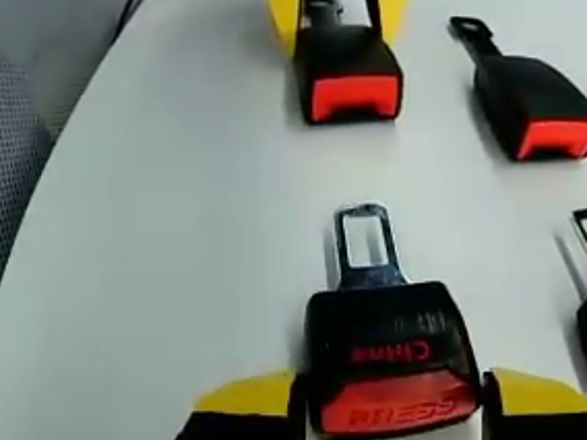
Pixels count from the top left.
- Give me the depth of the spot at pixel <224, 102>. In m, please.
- 0.246 meters
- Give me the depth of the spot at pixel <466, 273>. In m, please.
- 0.168 meters
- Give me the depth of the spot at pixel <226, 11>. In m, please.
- 0.329 meters
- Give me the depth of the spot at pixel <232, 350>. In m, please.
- 0.154 meters
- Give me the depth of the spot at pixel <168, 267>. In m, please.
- 0.177 meters
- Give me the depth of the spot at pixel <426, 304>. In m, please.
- 0.132 meters
